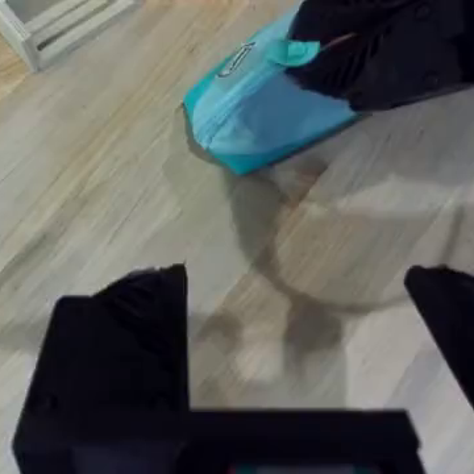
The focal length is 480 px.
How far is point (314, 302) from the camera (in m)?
0.357
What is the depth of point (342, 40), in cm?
26.1
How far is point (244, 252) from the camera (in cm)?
36.0
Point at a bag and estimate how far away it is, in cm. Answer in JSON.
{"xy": [262, 108], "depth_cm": 31.4}
